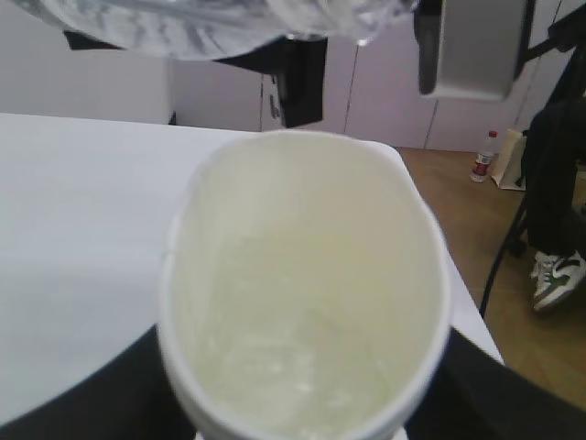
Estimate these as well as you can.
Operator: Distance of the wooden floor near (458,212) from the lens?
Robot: 186.2 cm.
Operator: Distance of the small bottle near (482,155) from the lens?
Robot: 217.6 cm.
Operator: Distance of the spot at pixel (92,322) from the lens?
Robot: 26.6 cm.
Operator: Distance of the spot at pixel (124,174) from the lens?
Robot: 41.1 cm.
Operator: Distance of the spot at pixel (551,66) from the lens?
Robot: 215.3 cm.
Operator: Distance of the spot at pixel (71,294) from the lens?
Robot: 28.2 cm.
